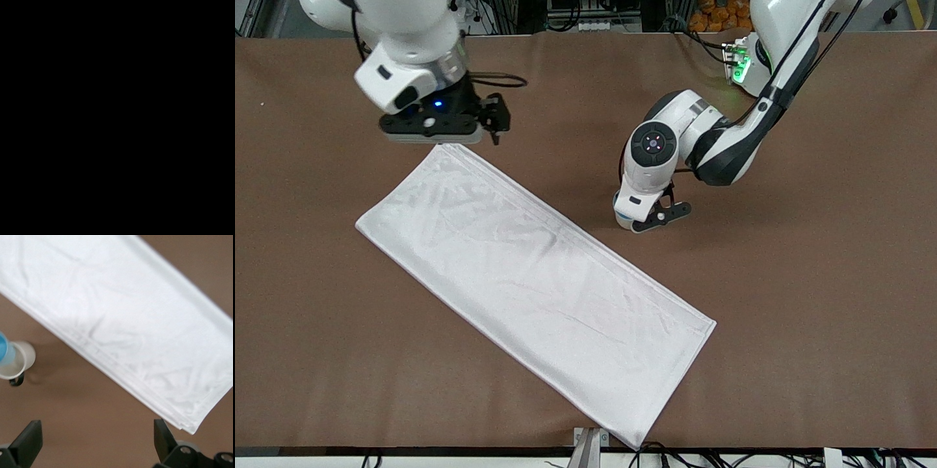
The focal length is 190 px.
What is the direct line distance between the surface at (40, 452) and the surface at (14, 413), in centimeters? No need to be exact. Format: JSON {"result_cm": 14}
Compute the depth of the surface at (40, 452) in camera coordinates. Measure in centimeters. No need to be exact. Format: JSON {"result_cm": 56}
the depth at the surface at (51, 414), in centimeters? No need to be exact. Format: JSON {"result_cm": 55}
